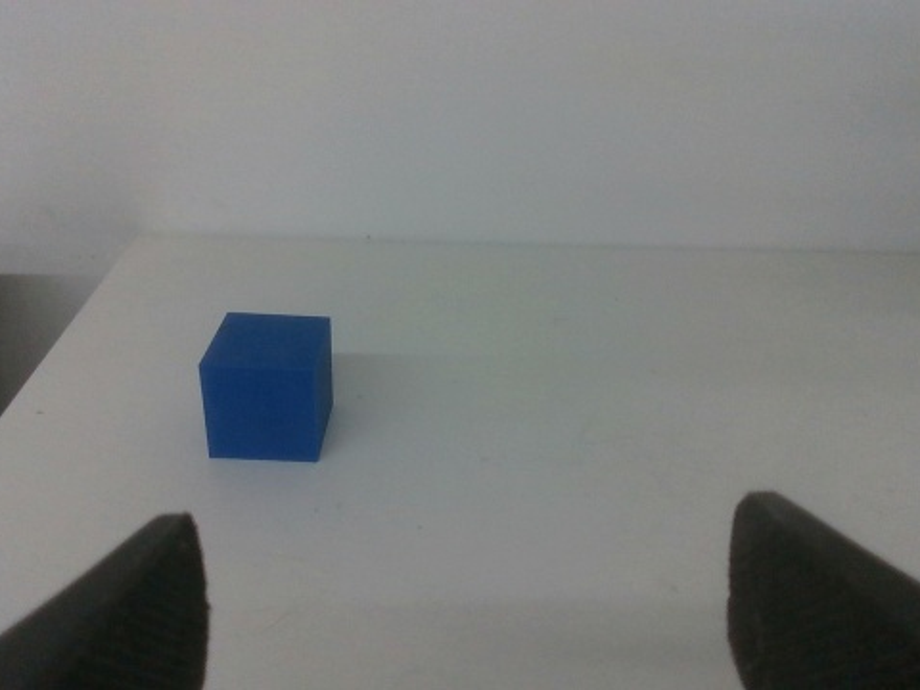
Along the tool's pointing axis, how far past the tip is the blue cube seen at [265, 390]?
0.255 metres
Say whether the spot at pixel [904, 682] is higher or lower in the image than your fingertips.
lower
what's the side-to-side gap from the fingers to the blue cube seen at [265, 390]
left: 0.085 metres
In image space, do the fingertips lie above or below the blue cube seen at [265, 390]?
below
